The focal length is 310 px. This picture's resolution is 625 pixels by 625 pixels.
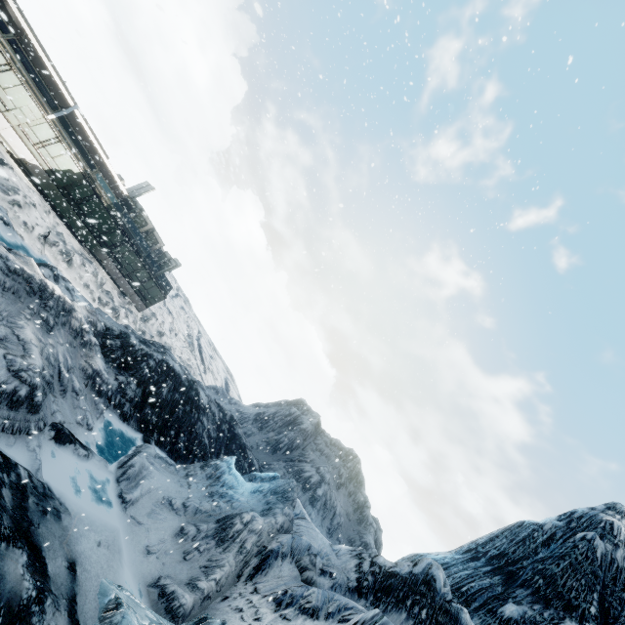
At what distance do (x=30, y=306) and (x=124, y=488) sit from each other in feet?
21.3

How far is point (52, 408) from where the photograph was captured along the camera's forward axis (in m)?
8.96

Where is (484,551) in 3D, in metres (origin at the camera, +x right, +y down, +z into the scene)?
(9.81, 13.59, 17.78)

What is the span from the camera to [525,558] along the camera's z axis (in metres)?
16.5

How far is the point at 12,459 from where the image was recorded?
6.91 meters

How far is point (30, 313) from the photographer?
931 centimetres

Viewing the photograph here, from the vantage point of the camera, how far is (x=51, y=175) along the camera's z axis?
19.9m

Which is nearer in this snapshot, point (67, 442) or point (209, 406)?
point (67, 442)

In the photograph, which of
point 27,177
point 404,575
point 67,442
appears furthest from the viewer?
point 27,177

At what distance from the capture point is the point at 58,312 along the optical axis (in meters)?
10.5

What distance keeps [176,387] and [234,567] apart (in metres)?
10.7

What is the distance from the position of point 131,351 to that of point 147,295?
12631 mm

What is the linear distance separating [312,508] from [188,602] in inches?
835

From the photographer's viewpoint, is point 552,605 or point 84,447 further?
point 552,605

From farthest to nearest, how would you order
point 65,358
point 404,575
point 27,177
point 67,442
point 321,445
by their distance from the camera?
point 321,445 → point 27,177 → point 404,575 → point 65,358 → point 67,442

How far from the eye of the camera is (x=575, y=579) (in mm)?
14773

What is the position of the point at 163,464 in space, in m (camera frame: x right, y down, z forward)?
(-6.20, 6.32, 13.00)

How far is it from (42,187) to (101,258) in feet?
18.1

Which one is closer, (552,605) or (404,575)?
(404,575)

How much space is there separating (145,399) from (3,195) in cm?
1200

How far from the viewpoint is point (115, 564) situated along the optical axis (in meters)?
8.00

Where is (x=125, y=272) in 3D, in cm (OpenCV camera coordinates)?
(-1509, -319, 2522)

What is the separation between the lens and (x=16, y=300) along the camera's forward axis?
9000mm
